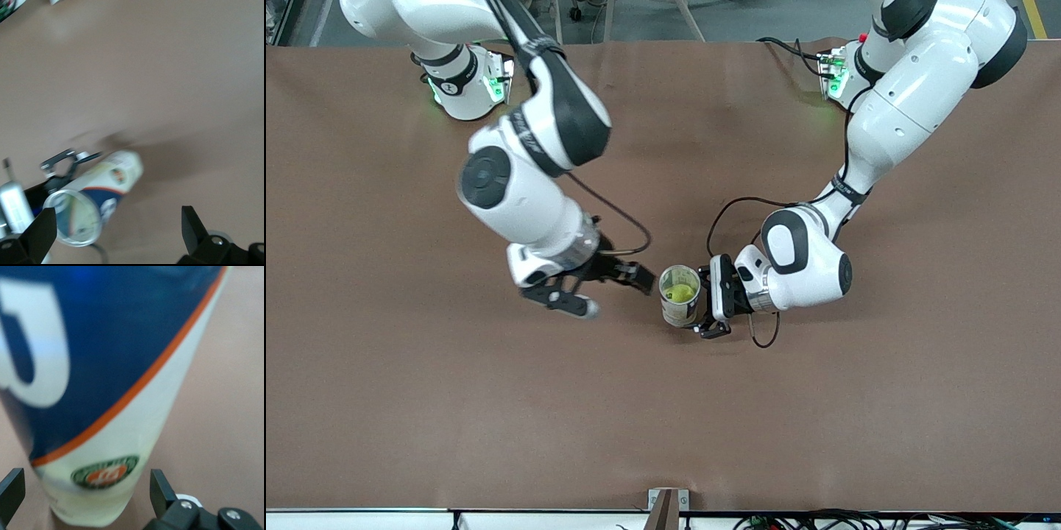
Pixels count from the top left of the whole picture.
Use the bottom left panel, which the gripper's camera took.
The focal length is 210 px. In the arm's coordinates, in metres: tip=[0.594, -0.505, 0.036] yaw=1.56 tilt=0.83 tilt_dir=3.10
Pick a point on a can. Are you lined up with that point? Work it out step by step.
Can: at (104, 392)
Going straight down, the gripper lands at: (87, 480)
Gap right in the picture: about 0.010 m
Gap up in the picture: about -0.010 m (measured in the arm's xy plane; from this camera angle, the point appears above the landing spot)
Picture right, in the arm's axes = (cos(yaw), sin(yaw)) = (cos(1.56), sin(1.56)) = (0.011, 1.000)
Picture up, in the arm's axes = (-sin(yaw), cos(yaw)) = (-1.000, 0.011)
Move = gap right * picture right + gap up * picture up = 0.010 * (0.011, 1.000) + (-0.010) * (-1.000, 0.011) = (0.010, 0.010) m
Target = tip + move = (0.594, -0.505) + (0.010, 0.010) = (0.604, -0.495) m
Length of the move = sqrt(0.010^2 + 0.010^2) = 0.014 m
Lined up (within 0.02 m)? 0.014 < 0.02, so yes
